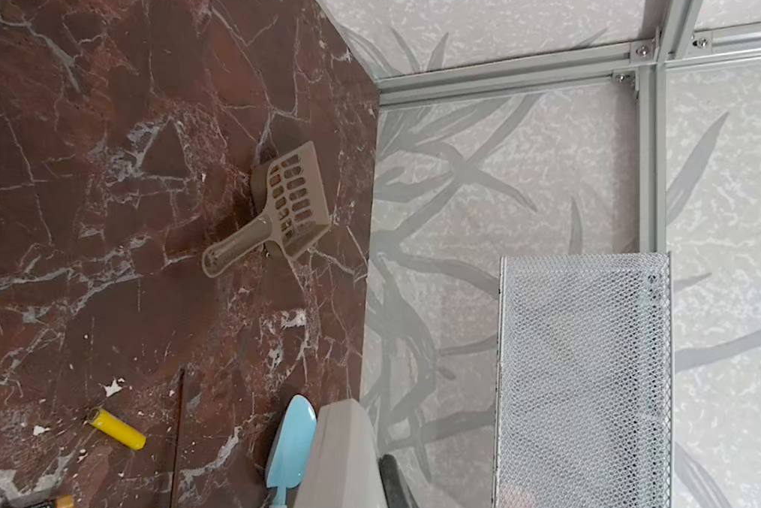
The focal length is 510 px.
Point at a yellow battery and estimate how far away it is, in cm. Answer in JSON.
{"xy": [104, 418], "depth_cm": 31.2}
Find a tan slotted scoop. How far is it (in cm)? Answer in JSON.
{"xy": [294, 219], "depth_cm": 49.2}
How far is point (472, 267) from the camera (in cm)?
72.5
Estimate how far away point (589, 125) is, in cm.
68.8
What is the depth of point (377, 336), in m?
0.761
